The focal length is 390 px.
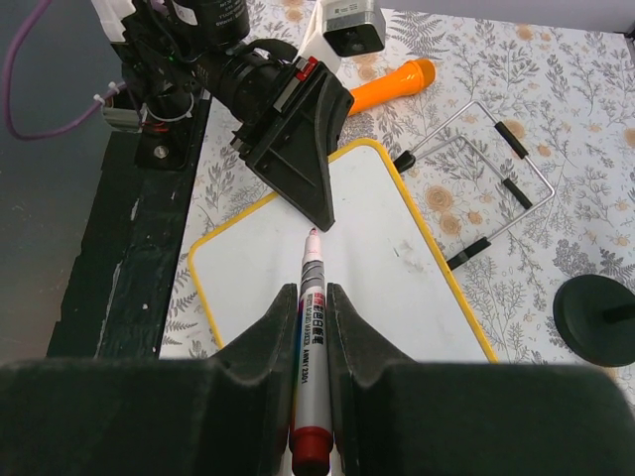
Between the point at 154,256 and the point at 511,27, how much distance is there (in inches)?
27.83

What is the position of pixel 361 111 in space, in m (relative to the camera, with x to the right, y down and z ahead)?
(0.066, -0.196, 0.584)

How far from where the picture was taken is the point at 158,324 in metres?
0.45

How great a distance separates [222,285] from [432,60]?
52.9 centimetres

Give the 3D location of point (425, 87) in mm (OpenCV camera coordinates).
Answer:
(164, -236, 592)

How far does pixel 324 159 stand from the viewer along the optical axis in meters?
0.31

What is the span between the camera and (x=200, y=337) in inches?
17.62

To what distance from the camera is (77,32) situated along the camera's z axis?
0.61m

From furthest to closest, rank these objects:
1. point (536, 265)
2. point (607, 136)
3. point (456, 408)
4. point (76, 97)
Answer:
point (607, 136)
point (76, 97)
point (536, 265)
point (456, 408)

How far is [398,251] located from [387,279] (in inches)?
0.88

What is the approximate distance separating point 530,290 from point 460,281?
0.301 ft

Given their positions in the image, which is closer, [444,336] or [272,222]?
[444,336]

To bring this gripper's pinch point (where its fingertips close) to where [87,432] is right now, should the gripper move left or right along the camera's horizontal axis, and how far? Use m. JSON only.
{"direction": "left", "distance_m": 0.017}

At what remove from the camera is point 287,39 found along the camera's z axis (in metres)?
0.64

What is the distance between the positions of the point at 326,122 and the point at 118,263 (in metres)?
0.32

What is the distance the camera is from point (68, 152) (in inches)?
20.85

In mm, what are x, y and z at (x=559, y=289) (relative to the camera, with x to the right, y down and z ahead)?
(311, 60, 497)

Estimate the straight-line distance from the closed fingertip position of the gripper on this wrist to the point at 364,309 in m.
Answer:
0.15

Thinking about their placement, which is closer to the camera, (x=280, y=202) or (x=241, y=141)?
(x=241, y=141)

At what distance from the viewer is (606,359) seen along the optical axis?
455mm

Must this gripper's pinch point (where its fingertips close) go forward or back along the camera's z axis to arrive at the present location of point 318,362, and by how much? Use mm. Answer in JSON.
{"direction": "back", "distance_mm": 47}

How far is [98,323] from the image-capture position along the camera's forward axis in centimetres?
44.6

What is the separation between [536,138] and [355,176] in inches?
17.00

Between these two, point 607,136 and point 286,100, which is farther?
point 607,136

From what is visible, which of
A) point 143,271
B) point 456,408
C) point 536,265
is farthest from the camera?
point 536,265

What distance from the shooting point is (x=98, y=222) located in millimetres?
493

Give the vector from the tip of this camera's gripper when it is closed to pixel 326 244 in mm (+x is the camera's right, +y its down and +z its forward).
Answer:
(9, -18, 159)
